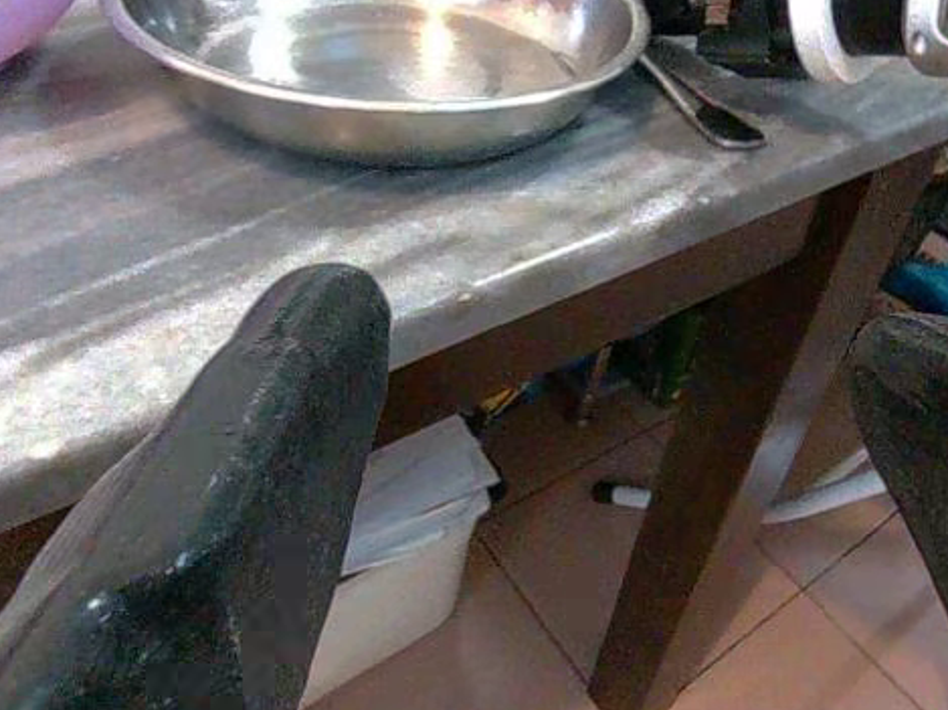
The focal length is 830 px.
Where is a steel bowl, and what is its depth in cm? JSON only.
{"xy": [374, 25], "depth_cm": 28.1}
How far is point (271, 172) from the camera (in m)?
0.219
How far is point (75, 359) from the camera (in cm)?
16.2
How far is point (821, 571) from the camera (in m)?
0.971
